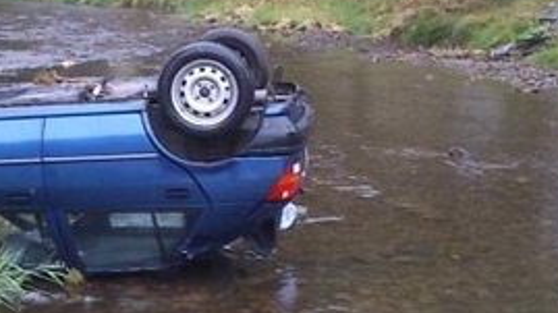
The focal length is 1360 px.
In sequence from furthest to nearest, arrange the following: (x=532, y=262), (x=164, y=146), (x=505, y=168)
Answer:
(x=505, y=168), (x=532, y=262), (x=164, y=146)

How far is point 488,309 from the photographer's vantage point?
8.58 m

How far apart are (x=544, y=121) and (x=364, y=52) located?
9.09 metres

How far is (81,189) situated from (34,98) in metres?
0.76

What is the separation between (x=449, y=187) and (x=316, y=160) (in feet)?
5.97

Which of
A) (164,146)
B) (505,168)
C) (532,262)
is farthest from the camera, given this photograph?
(505,168)

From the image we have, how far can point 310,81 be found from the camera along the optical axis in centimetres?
2112

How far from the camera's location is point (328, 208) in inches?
450

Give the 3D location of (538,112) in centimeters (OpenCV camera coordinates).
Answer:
(323, -55, 1743)

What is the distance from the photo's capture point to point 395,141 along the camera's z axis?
591 inches

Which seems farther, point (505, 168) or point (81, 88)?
point (505, 168)

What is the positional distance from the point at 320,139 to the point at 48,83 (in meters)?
5.67

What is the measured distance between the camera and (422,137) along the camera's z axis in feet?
50.3

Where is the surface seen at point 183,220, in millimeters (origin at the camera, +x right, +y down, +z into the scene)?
(-597, 403, 8513)

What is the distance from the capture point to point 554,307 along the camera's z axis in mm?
8648

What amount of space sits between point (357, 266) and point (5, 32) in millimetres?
22534

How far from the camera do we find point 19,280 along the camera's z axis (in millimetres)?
8509

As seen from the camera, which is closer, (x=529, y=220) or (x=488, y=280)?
(x=488, y=280)

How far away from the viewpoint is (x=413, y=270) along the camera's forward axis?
947cm

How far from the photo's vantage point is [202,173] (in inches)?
323

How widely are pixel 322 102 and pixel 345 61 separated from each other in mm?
5822

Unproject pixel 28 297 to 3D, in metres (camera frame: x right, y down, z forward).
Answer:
(-1.57, 0.89, 8.45)
